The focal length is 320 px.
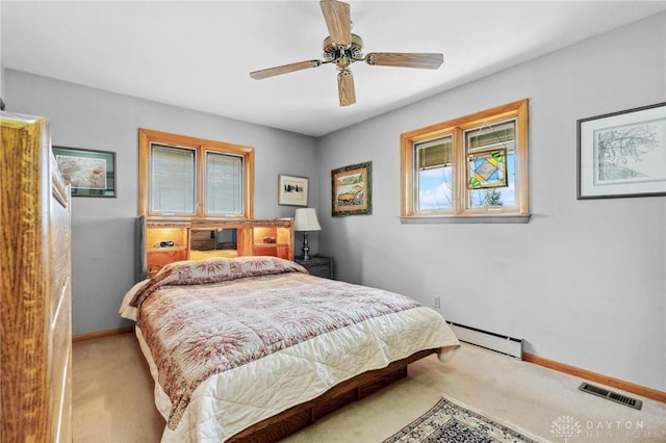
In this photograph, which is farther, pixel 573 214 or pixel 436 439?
pixel 573 214

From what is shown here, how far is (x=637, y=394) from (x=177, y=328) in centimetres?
310

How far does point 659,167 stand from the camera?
2.13m

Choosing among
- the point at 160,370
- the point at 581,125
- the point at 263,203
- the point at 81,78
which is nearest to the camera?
the point at 160,370

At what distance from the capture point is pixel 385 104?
12.4 ft

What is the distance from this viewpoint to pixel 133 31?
2320 mm

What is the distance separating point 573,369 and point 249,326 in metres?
2.53

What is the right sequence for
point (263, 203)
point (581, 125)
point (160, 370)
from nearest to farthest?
point (160, 370), point (581, 125), point (263, 203)

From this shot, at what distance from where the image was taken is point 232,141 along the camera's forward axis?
4.25 meters

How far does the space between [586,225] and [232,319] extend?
269 cm

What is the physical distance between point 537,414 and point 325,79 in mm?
3121

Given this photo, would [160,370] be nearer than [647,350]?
Yes

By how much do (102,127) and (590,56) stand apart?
14.8 ft

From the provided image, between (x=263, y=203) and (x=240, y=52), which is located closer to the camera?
(x=240, y=52)

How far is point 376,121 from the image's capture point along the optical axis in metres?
4.20

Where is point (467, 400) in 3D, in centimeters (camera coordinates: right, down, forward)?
(89, 119, 210)

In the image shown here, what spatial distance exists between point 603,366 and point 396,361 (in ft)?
5.21

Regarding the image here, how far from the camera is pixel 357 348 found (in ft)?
6.31

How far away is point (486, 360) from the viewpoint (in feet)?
8.95

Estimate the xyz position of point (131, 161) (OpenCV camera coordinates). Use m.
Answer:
(-2.23, -0.66, 3.51)

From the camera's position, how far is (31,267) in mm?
317

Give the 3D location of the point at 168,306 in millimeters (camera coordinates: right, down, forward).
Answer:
(-1201, 617, 2307)

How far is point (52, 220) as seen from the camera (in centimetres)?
46
